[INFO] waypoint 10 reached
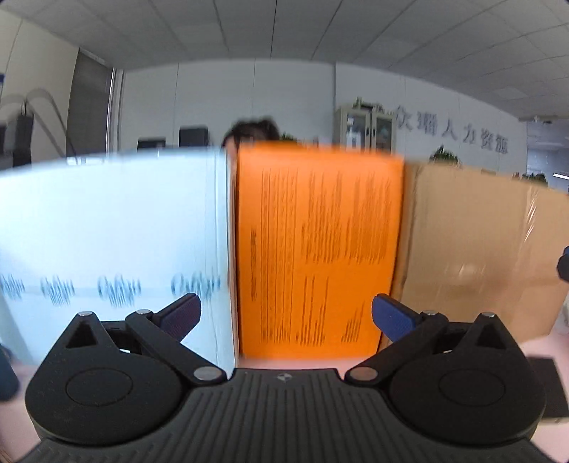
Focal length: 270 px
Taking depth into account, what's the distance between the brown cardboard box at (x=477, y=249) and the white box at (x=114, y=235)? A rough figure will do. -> 0.4 metres
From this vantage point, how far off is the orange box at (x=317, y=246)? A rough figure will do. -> 0.3 metres
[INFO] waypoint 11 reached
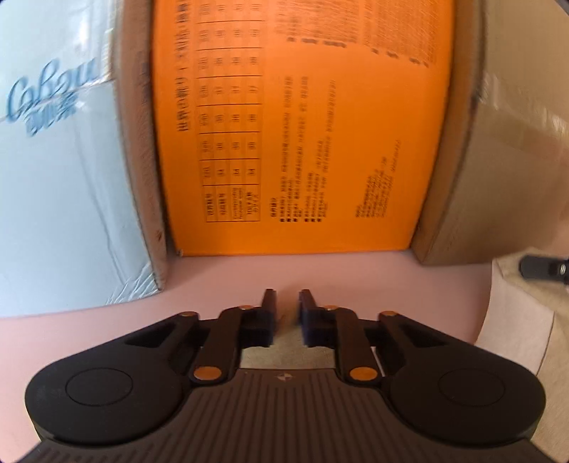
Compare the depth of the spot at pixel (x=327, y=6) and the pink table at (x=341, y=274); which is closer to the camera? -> the spot at pixel (x=327, y=6)
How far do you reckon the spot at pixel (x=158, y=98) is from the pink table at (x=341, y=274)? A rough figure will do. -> 0.2 metres
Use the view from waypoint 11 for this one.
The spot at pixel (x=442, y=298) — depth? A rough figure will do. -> 0.2 metres
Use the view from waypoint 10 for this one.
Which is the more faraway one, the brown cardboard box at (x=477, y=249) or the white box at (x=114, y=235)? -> the brown cardboard box
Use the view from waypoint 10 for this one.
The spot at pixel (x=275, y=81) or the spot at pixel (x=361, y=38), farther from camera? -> the spot at pixel (x=275, y=81)
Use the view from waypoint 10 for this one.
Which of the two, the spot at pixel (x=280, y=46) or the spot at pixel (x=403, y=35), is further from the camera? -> the spot at pixel (x=280, y=46)
